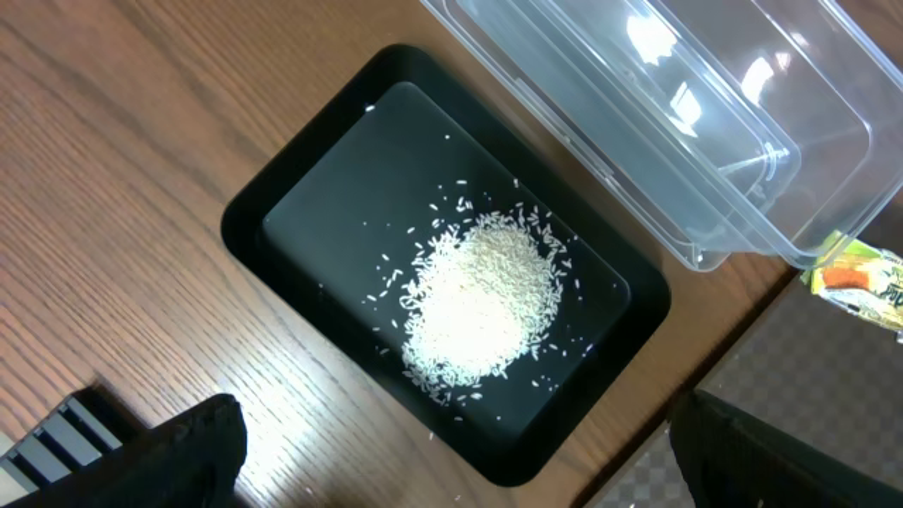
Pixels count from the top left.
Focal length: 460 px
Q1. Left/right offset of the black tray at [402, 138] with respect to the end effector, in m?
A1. About 0.04 m left, I think.

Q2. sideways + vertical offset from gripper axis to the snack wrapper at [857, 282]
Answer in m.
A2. You'd move 0.32 m right and 0.11 m down.

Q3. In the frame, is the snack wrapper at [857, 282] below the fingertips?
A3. No.

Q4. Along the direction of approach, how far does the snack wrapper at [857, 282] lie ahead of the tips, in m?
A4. 0.24 m along the approach axis.

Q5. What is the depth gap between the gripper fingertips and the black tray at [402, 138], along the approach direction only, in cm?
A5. I'd say 28 cm.

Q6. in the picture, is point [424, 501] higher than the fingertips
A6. No.

